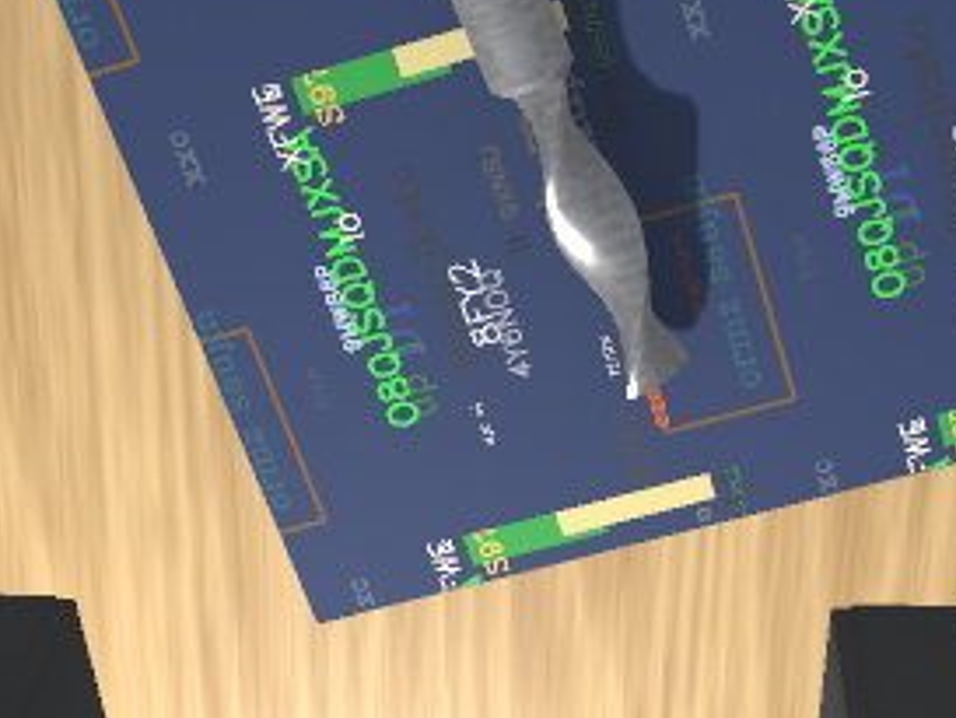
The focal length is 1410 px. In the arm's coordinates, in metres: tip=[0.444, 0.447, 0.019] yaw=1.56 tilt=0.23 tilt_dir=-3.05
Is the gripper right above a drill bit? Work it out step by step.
Drill bit: pixel (530, 68)
Spot straight below the gripper: (549, 295)
Offset right in the picture ≈ 0.000 m
Offset up in the picture ≈ 0.037 m
Picture right, in the arm's axes = (cos(yaw), sin(yaw)) = (cos(1.56), sin(1.56)) = (0.011, 1.000)
Picture up, in the arm's axes = (-sin(yaw), cos(yaw)) = (-1.000, 0.011)
Move = offset right * picture right + offset up * picture up = 0.000 * (0.011, 1.000) + 0.037 * (-1.000, 0.011) = (-0.037, 0.000) m
New position = tip + move = (0.444, 0.447) + (-0.037, 0.000) = (0.407, 0.447) m
Length of the move = sqrt((-0.037)^2 + 0.000^2) = 0.037 m
Lined up (within 0.02 m)? 0.037 >= 0.02, so no
